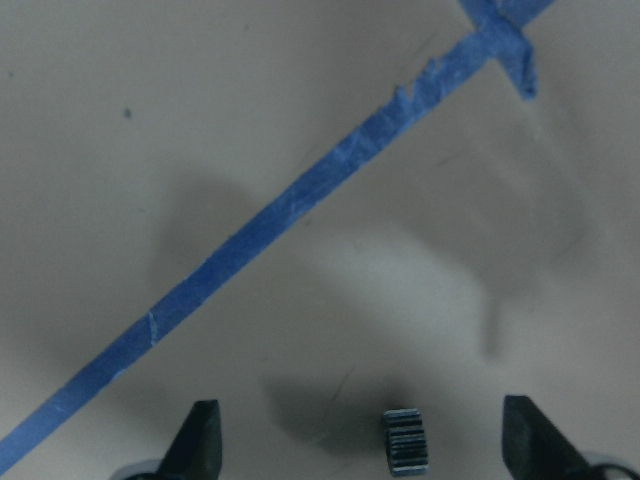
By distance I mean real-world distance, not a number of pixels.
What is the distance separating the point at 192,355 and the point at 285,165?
0.07m

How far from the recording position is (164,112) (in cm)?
13.1

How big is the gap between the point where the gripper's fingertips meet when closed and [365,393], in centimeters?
0.9

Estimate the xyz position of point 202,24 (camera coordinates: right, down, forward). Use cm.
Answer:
(-3.2, -5.8, 12.4)

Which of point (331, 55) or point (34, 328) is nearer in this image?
point (331, 55)

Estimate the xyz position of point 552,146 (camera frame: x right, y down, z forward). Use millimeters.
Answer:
(70, -29, 141)

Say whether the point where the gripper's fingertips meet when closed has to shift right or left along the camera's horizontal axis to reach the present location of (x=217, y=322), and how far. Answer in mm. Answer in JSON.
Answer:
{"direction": "left", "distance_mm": 47}

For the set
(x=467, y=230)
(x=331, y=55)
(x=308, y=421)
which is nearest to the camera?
(x=331, y=55)

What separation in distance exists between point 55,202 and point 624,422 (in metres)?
0.22

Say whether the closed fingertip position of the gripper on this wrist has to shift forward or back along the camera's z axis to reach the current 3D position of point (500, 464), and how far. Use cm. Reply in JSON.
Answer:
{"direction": "forward", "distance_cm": 2.5}

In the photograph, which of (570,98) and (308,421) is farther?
(308,421)

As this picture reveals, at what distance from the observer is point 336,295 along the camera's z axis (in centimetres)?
15.4

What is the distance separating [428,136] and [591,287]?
80 mm

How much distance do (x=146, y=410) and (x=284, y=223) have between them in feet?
0.28

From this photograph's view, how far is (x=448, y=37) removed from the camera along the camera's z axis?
12.9 cm

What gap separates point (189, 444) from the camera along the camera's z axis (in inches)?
4.64

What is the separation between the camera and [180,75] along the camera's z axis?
128 mm

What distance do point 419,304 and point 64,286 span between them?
11.5 cm

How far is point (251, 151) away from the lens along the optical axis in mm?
136

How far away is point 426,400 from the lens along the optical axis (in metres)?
0.17

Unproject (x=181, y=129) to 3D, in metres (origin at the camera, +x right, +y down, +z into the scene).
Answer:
(-0.040, -0.032, 0.133)

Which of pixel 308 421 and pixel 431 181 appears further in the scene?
pixel 308 421

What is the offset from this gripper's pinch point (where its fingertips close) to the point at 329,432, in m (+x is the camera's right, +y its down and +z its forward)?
(-0.010, 0.014, 0.014)

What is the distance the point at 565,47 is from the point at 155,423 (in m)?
0.18

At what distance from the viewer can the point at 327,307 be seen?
15.5 centimetres

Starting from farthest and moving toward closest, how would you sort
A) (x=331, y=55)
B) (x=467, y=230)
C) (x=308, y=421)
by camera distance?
(x=308, y=421), (x=467, y=230), (x=331, y=55)

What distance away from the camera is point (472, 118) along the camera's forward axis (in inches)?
5.39
